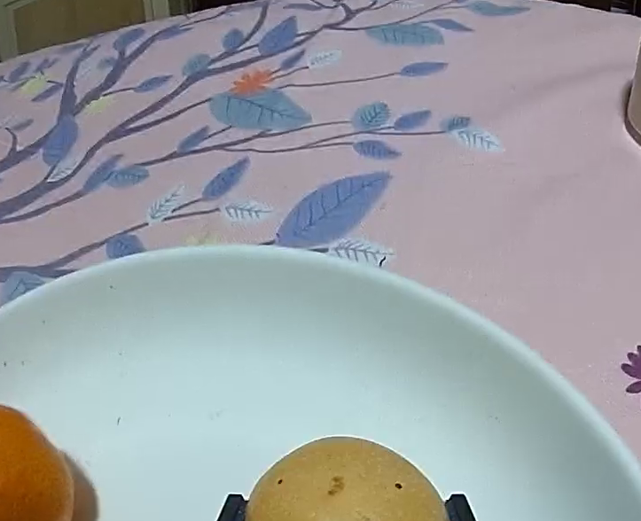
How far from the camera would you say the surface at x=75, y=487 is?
14.3cm
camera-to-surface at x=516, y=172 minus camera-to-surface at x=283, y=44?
-11.1cm
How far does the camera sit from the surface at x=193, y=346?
16.0cm
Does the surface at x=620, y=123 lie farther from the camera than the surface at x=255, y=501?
Yep
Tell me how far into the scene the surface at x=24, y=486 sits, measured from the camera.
10.9cm
